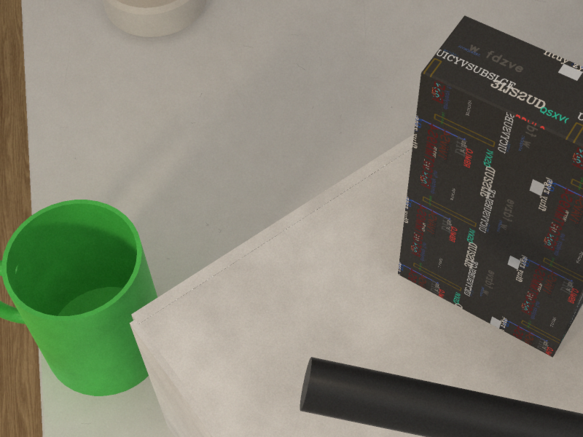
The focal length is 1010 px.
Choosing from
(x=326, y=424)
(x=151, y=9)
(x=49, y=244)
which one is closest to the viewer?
(x=326, y=424)

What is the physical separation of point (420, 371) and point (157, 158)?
1.138 feet

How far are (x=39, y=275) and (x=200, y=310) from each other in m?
0.17

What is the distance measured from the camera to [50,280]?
0.70 m

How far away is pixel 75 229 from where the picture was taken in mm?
670

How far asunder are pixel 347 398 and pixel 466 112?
12.8 cm

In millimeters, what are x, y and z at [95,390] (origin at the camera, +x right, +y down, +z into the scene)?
(-133, 117, 690)

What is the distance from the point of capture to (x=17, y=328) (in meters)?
1.73

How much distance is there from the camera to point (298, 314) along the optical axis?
21.80 inches

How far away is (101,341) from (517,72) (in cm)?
33.1

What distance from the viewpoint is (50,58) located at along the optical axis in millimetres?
865

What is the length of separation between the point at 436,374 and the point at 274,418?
8.8 centimetres

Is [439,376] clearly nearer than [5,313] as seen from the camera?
Yes

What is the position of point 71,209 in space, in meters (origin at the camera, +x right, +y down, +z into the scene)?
(-0.141, -0.006, 0.650)

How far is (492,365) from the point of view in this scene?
1.751 ft

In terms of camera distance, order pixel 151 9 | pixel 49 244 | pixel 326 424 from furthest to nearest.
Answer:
1. pixel 151 9
2. pixel 49 244
3. pixel 326 424

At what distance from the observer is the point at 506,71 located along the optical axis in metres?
0.42

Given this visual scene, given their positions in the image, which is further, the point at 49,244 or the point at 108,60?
the point at 108,60

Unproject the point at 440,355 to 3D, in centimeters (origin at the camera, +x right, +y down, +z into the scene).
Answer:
(7.9, 7.2, 53.8)

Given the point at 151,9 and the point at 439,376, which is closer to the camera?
the point at 439,376

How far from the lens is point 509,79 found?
0.42 meters

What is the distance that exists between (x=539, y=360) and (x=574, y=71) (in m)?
0.18

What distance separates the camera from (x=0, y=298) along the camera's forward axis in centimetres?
176.4
